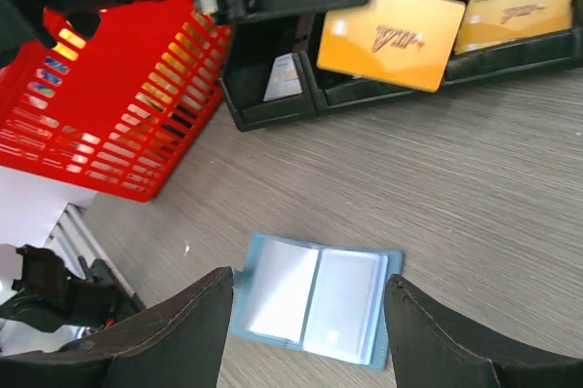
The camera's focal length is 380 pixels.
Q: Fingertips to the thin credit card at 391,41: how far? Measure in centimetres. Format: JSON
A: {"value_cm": 18.0}
